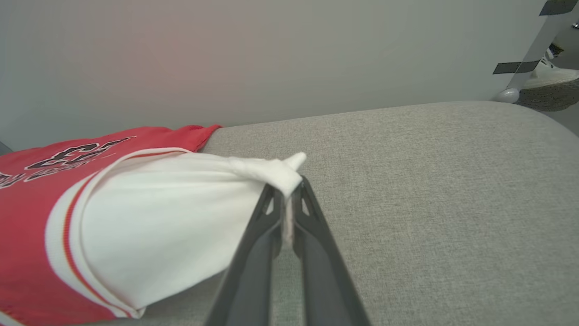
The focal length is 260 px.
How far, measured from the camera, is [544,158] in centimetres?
21.9

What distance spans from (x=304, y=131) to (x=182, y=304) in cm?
18.4

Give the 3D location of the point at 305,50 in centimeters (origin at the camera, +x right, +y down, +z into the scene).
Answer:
(2.4, -16.6, 37.5)

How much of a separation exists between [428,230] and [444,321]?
5.6 centimetres

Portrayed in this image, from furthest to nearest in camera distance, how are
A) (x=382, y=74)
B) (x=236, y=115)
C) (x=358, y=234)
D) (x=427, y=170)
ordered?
(x=236, y=115) → (x=382, y=74) → (x=427, y=170) → (x=358, y=234)

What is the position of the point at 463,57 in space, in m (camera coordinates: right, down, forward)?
(0.266, -0.161, 0.390)

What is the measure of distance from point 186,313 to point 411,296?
0.140 meters

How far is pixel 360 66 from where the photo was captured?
0.403 metres

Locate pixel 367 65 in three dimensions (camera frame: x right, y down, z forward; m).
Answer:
(0.123, -0.153, 0.404)

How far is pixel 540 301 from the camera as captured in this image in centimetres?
15.0

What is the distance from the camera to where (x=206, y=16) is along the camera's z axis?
1.092 ft

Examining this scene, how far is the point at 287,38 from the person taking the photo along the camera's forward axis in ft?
1.171

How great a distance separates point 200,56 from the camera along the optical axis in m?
0.372

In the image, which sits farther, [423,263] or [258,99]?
[258,99]

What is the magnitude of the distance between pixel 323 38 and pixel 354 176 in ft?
0.788

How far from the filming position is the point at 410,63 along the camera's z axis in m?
0.401

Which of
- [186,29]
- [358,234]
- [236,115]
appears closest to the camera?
[358,234]

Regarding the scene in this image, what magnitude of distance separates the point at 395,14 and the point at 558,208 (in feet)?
0.935

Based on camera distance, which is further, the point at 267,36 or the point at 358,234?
the point at 267,36

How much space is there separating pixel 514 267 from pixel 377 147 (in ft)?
0.411

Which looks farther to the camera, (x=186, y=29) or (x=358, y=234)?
(x=186, y=29)

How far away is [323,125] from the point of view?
0.273 m

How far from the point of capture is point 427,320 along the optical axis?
0.148 metres
